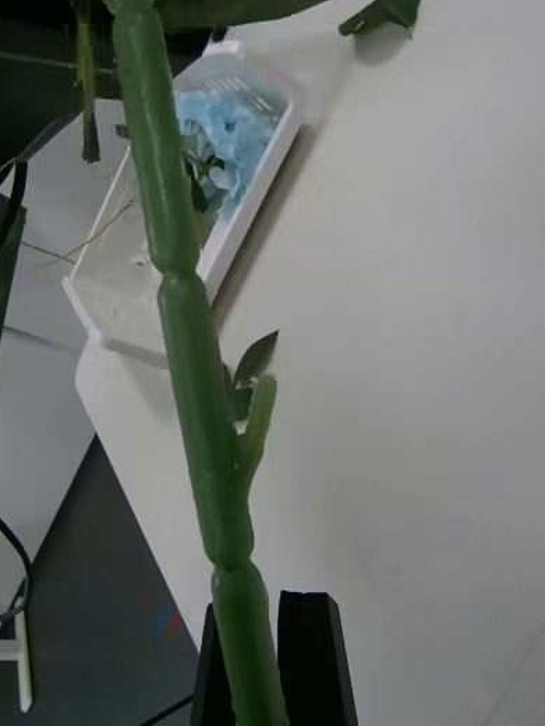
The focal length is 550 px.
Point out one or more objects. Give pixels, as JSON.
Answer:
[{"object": "green stem", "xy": [193, 365]}]

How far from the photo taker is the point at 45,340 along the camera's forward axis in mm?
2425

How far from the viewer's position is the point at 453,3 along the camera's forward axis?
0.494 meters

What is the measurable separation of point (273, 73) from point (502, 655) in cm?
56.1

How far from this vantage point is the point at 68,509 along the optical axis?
9.662 ft

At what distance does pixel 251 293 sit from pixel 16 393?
2.247m

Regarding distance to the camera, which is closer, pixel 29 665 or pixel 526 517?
pixel 526 517

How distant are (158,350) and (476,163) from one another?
398mm

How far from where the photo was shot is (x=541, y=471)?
12.49 inches

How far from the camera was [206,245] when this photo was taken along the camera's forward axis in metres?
0.717

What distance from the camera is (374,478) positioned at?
409 millimetres

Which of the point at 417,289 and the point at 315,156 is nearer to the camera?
the point at 417,289

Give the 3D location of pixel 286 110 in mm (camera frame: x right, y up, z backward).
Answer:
(16, 280, -594)

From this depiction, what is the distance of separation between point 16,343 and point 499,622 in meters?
2.489

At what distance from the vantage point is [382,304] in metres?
0.454

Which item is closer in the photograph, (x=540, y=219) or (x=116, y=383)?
(x=540, y=219)

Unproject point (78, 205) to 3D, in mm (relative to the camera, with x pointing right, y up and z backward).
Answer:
(-840, 685, -2327)

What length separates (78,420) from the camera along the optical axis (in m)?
2.736
